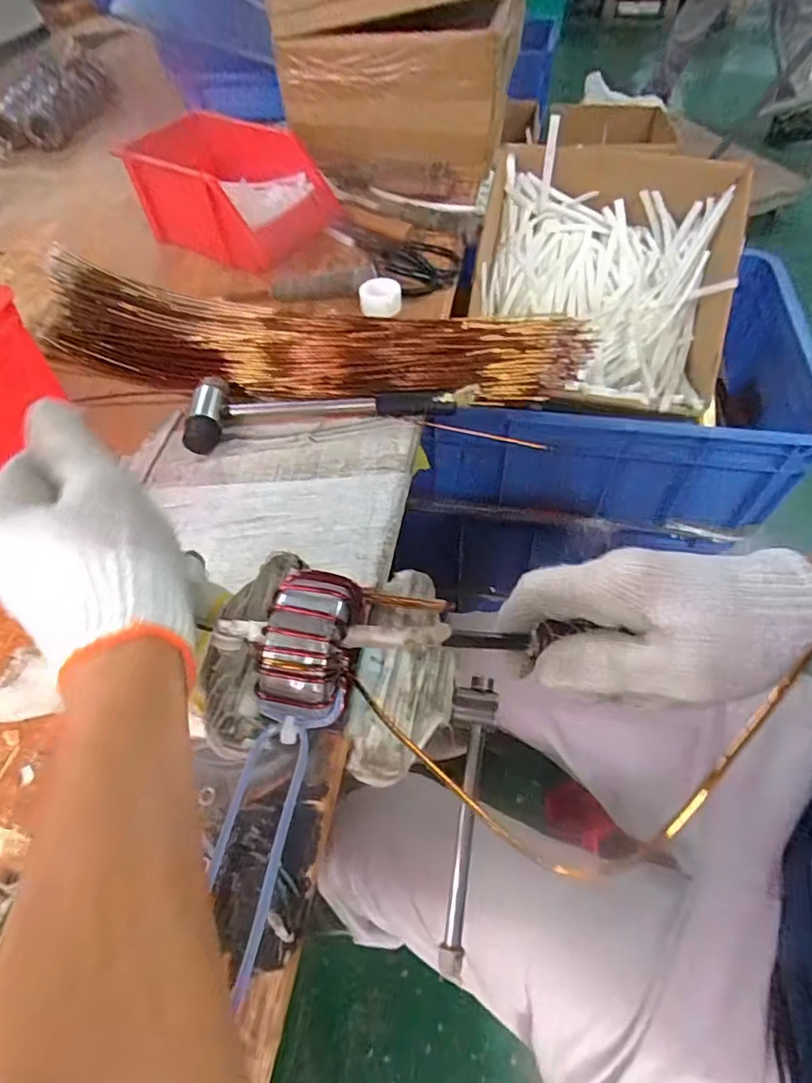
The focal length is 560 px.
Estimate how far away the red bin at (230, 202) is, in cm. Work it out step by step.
Opposite edges: (151, 229), (307, 151)
Real size ≈ 22.3 cm
Apparent size = √((307 − 151)² + (229 − 151)²) = 174 px
Depth = focal length × real size / apparent size = 560 × 22.3 / 174 = 71.8 cm
